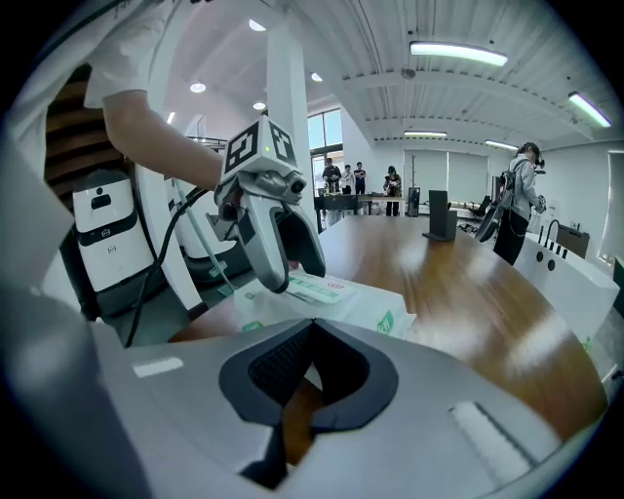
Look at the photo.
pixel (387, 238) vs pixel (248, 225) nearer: pixel (248, 225)
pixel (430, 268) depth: 26.1 centimeters
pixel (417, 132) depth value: 293.3 centimeters
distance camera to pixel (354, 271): 28.1 centimeters
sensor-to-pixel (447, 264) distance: 26.5 centimeters
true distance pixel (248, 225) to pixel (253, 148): 8.2 centimeters
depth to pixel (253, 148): 12.8 centimeters
